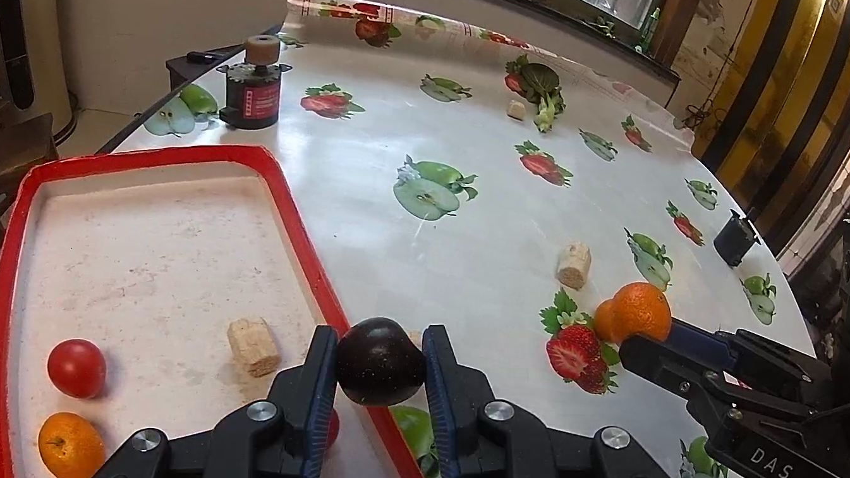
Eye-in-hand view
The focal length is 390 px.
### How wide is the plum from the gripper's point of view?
1.0 inches

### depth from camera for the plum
4.2 inches

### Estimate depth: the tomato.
5.6 inches

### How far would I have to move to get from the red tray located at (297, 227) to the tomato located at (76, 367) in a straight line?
6.5 inches

